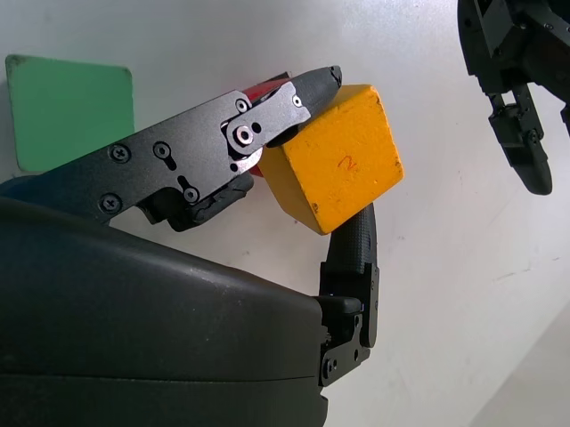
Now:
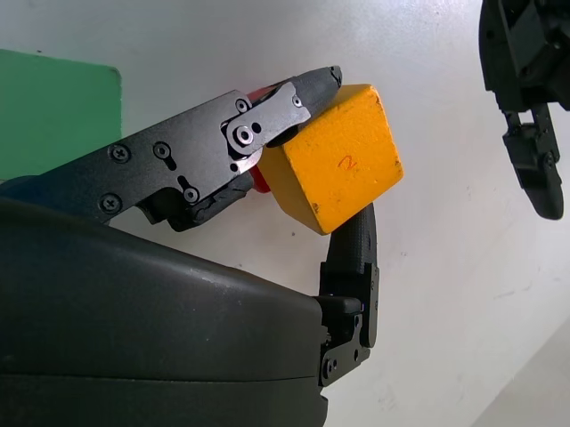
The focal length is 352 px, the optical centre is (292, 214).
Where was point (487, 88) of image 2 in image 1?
[470, 73]
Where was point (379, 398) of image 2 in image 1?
[389, 383]
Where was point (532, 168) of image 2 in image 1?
[518, 146]
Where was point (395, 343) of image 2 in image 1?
[401, 328]
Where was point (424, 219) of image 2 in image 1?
[419, 204]
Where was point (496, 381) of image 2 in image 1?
[503, 364]
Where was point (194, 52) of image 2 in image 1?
[191, 53]
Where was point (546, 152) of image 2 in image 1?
[530, 130]
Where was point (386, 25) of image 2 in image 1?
[369, 20]
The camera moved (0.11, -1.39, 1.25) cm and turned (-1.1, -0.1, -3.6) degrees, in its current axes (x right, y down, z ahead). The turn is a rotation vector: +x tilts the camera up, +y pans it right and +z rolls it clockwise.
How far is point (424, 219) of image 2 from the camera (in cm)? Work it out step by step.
Same point in image 1: (419, 204)
Lens distortion: small
With the camera's turn undone = (419, 204) rotated by (1.1, 0.1, 3.6) degrees = (420, 205)
Disparity in y = 205 − 219 = -14 px
Pixels from centre = 205 − 214 = -9 px
Depth = (focal length × move down − pixels from centre × move ahead) / disparity = (352 × (-1.39) − (-9) × 1.25) / (-14) = (-489.28 − (-11.25)) / (-14) = -478.03 / (-14) = 34.1 cm
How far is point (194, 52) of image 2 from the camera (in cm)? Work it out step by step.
Same point in image 1: (191, 53)
Lens distortion: small
With the camera's turn undone = (191, 53) rotated by (1.1, 0.1, 3.6) degrees = (201, 39)
Disparity in y = 39 − 52 = -13 px
Pixels from centre = 39 − 214 = -175 px
Depth = (focal length × move down − pixels from centre × move ahead) / disparity = (352 × (-1.39) − (-175) × 1.25) / (-13) = (-489.28 − (-218.75)) / (-13) = -270.53 / (-13) = 20.8 cm
